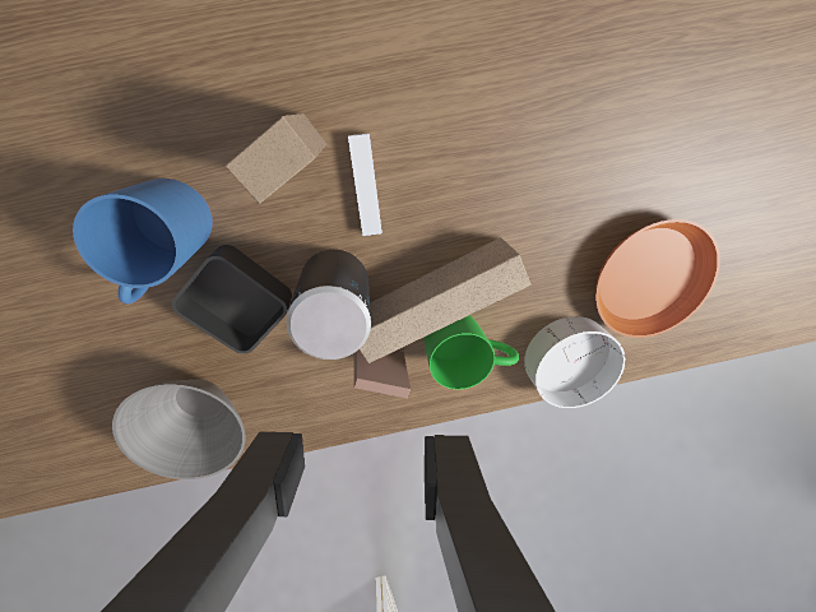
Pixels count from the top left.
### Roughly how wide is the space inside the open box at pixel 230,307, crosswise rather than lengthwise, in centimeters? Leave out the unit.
7.5

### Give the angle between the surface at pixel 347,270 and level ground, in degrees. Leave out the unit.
90

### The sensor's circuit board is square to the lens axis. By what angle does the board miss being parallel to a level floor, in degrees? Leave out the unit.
27

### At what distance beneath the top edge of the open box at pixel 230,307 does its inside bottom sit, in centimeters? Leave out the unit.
3.3

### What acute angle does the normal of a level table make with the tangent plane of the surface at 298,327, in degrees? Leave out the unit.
90

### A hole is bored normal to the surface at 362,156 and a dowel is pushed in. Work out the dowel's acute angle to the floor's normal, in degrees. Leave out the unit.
0

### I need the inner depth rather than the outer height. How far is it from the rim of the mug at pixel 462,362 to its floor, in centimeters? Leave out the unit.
5.6

